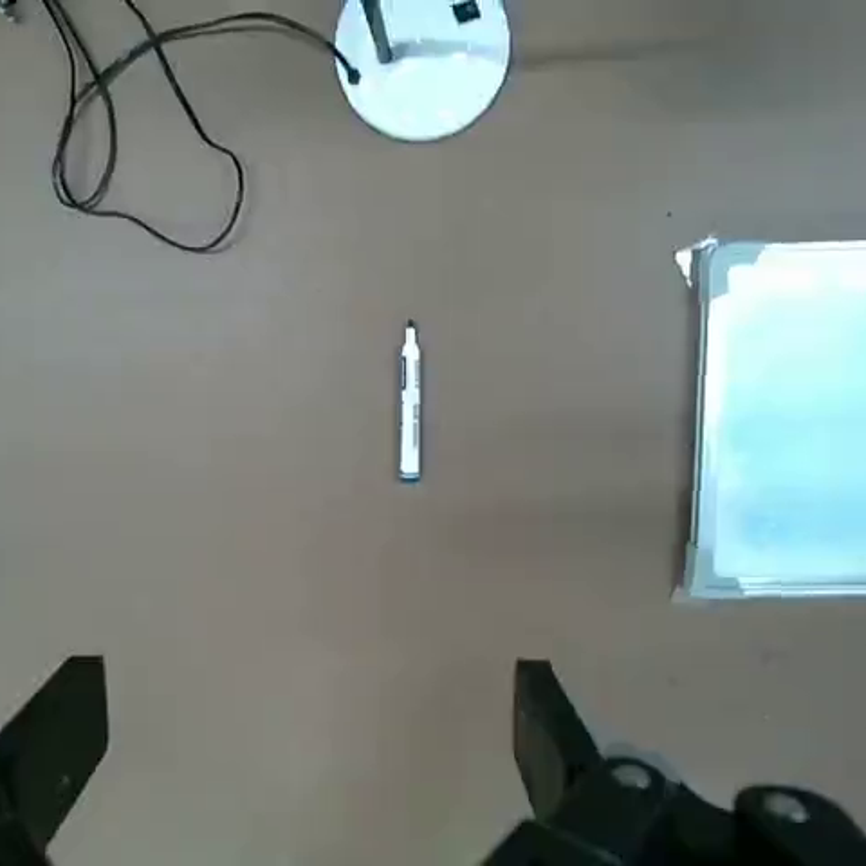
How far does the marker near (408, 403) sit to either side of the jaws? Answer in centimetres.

My estimate is 4.9 centimetres to the right.

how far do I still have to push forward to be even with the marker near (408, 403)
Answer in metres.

Approx. 0.445 metres.

